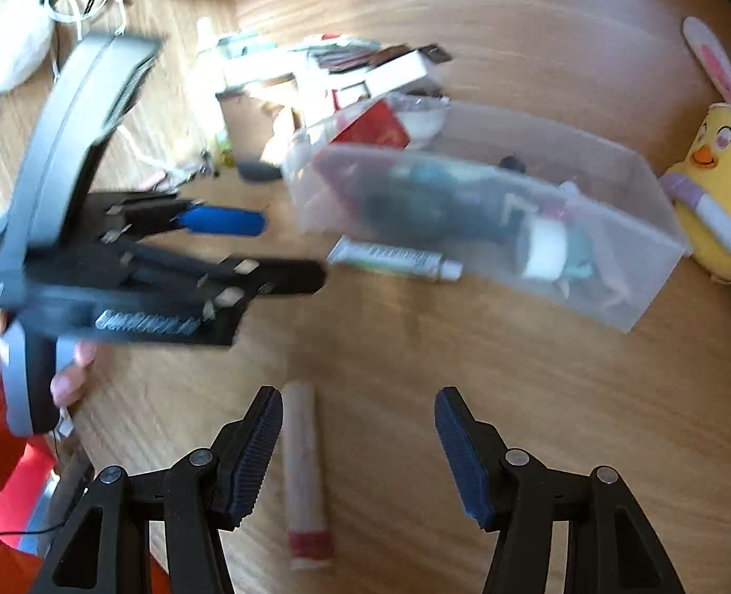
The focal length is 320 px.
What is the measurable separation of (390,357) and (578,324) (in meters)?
0.12

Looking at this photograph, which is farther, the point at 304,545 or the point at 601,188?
the point at 601,188

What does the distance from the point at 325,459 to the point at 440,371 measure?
0.07 m

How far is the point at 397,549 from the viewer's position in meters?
0.10

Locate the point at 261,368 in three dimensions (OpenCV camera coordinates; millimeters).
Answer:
(-56, 38, 165)

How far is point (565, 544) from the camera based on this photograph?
3.35 inches

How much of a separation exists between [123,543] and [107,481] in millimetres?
21

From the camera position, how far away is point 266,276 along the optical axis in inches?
5.13

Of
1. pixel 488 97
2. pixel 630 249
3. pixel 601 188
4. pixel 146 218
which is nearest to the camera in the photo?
pixel 630 249

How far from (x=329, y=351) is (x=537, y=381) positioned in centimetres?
11.0

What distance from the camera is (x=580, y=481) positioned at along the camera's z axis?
0.202ft

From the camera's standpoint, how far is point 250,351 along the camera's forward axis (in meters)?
0.17

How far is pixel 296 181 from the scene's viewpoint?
218 mm

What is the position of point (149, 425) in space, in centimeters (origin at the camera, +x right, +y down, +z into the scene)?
(-12.1, 7.0, 14.0)

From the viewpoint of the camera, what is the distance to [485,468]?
6.8cm

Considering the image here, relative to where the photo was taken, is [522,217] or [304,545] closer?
[304,545]

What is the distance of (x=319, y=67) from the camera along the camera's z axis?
0.29m

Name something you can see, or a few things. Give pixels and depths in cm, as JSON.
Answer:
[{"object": "red cap", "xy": [311, 545], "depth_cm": 9.4}]
